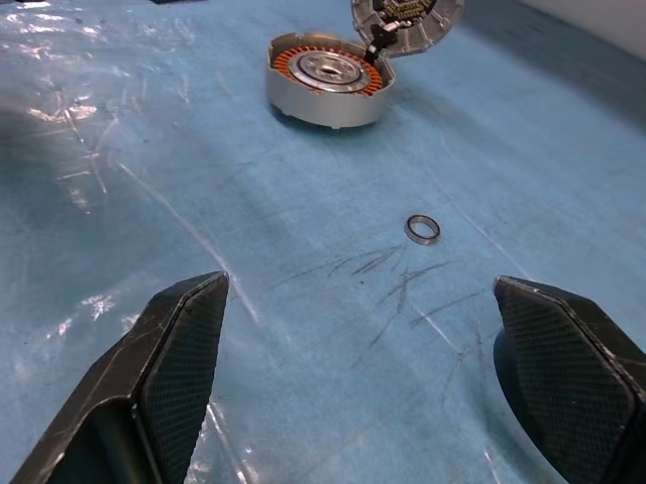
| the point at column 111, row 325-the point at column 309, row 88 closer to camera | The point at column 111, row 325 |
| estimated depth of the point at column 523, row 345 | 91 mm |
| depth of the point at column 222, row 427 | 143 mm |
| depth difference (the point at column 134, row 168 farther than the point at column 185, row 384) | 153 mm |
